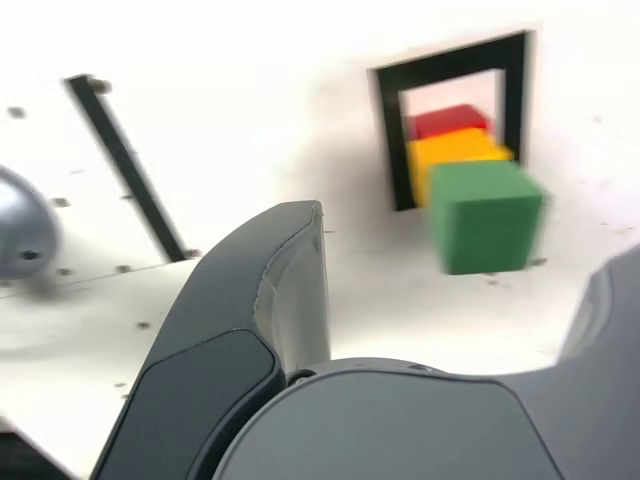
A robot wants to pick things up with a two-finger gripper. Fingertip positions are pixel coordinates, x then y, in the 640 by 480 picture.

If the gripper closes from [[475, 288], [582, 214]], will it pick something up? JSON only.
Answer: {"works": false, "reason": "misses"}

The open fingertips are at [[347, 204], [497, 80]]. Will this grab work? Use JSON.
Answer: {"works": false, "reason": "slips"}

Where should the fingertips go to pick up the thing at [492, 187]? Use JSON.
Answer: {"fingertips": [[422, 248], [529, 157]]}

